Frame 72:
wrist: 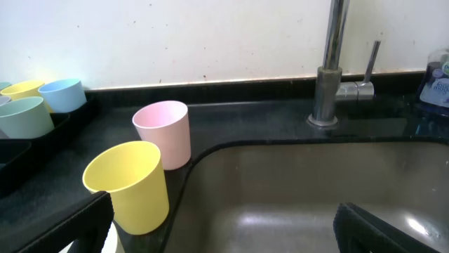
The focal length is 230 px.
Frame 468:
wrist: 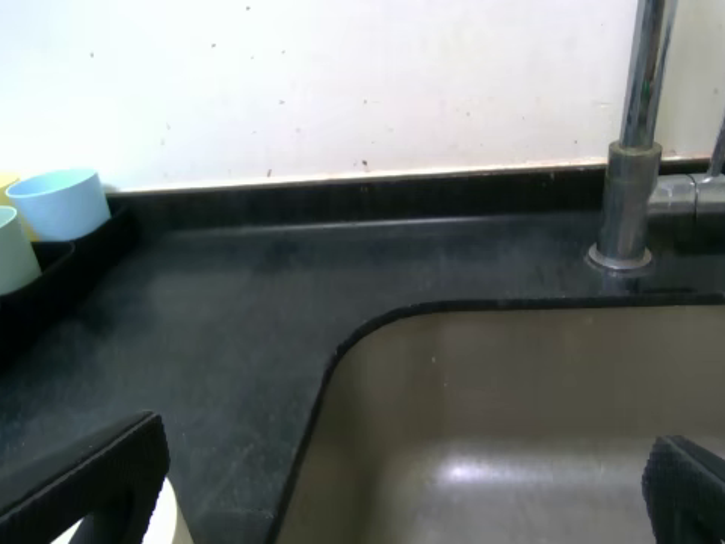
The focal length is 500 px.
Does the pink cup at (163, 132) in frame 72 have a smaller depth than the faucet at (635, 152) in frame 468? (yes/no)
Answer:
yes
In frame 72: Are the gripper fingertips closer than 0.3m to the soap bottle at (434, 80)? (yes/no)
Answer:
no
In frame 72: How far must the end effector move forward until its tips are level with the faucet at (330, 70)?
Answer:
0.286m
